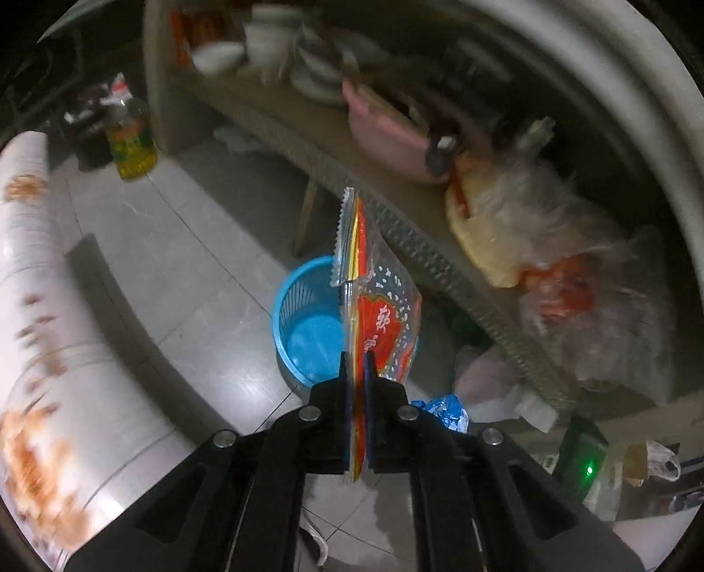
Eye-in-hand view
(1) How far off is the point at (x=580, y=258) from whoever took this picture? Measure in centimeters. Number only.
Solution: 28
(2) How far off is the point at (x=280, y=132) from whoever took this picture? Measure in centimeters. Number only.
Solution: 38
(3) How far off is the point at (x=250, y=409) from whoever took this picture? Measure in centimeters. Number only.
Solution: 53
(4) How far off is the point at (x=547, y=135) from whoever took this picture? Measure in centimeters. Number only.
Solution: 38
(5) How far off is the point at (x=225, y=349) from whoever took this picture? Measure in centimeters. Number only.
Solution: 56
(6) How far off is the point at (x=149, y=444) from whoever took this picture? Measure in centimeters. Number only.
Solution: 40
